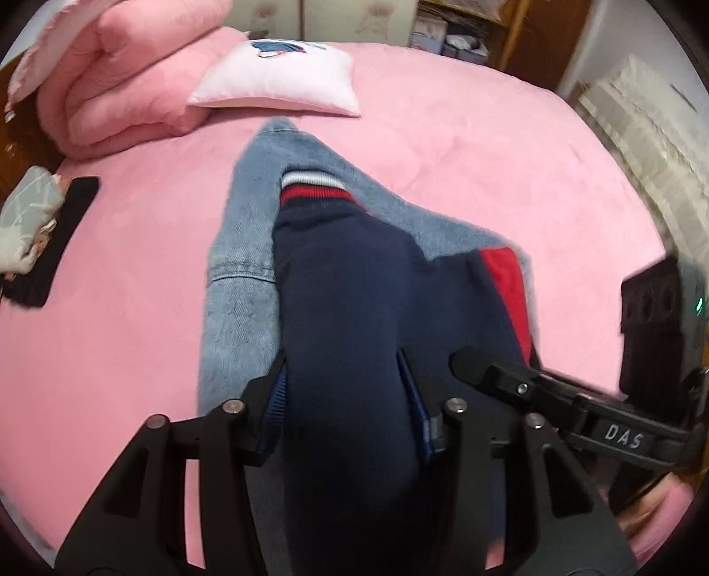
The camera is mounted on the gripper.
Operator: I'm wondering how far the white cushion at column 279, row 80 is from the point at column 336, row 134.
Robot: 0.228 m
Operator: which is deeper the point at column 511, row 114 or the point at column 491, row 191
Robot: Farther: the point at column 511, row 114
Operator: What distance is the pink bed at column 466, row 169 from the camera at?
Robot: 0.541 m or so.
